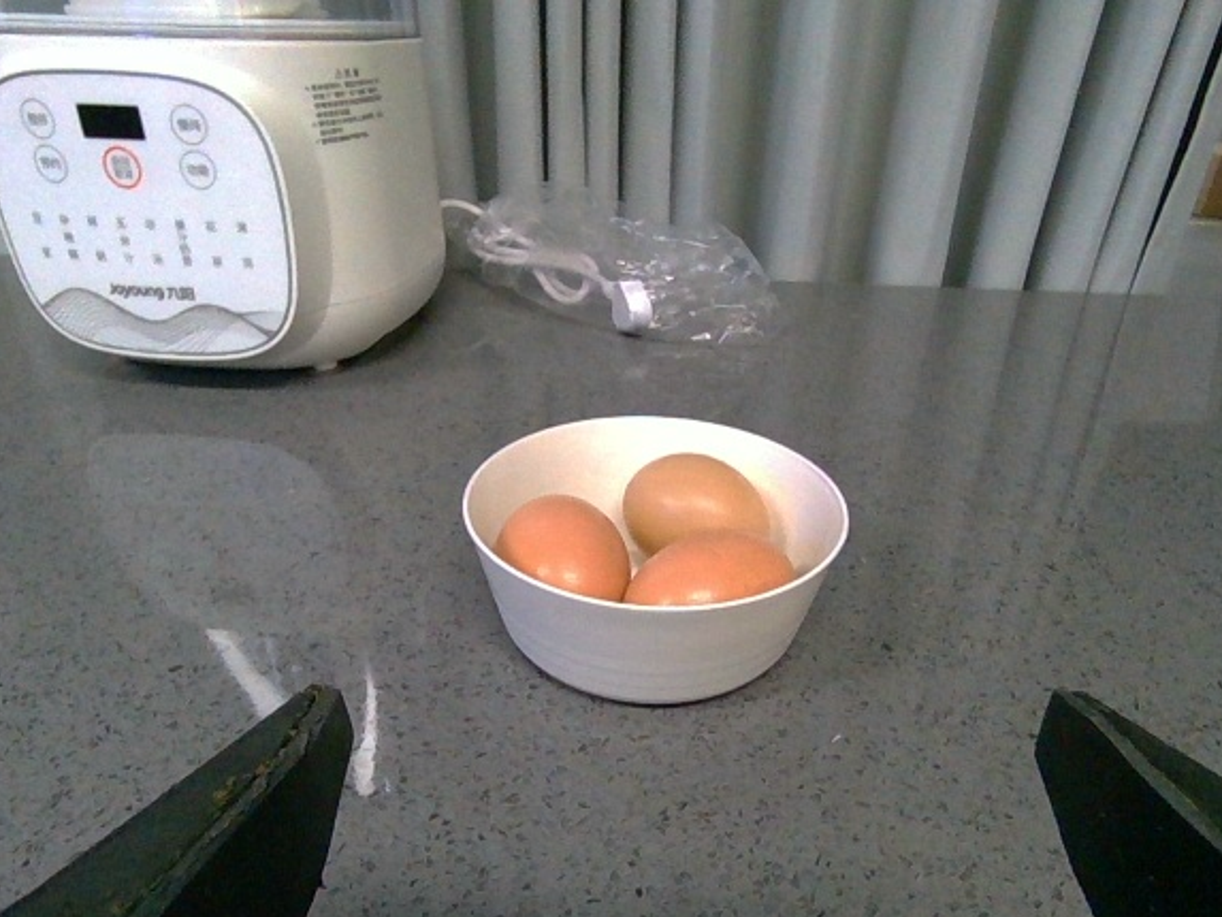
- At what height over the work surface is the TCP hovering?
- 10.8 cm
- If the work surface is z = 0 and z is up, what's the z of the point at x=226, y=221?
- 9.2 cm
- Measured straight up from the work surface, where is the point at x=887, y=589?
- 0.0 cm
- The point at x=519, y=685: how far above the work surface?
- 0.0 cm
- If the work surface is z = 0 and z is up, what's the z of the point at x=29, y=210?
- 9.3 cm
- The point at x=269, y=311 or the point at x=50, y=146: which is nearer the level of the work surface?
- the point at x=269, y=311
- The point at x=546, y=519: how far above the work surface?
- 4.2 cm
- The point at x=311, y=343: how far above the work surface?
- 2.6 cm
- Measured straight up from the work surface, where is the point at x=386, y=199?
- 9.1 cm
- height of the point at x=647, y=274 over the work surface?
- 3.7 cm
